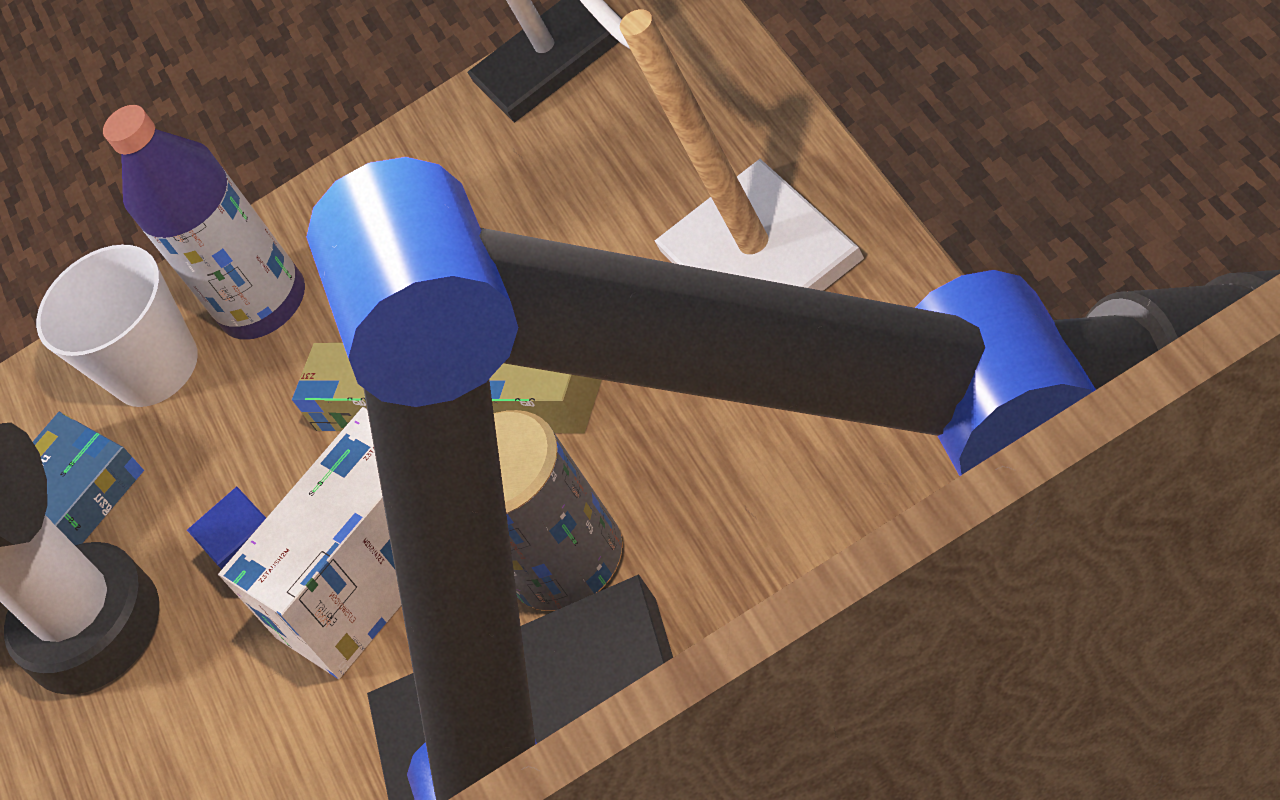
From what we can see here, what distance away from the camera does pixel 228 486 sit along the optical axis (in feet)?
5.781

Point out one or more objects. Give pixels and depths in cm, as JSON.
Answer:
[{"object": "cup", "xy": [107, 311], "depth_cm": 185.0}, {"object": "bottle", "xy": [204, 227], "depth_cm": 175.2}]

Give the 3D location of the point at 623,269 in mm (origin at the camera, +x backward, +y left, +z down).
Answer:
(-1074, 7, -52)

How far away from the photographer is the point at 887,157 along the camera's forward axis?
8.818 ft

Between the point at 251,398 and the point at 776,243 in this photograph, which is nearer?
the point at 776,243

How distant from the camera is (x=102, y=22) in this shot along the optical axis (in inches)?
129.86

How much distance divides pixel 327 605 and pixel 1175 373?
2.737ft

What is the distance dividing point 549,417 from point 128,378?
1.032 feet

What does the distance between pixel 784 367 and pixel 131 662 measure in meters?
0.733

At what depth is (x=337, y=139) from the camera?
3.011 m

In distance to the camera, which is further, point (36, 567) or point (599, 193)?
point (599, 193)

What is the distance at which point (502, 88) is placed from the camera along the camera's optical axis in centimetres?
186.7

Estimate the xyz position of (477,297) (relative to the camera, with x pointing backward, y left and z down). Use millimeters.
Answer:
(-1029, 62, -39)

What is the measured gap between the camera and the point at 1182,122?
2.573 metres

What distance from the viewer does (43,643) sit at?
169.2cm

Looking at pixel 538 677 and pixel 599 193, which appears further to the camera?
pixel 599 193

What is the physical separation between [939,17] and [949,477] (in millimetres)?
1304

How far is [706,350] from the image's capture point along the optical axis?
3.544 feet
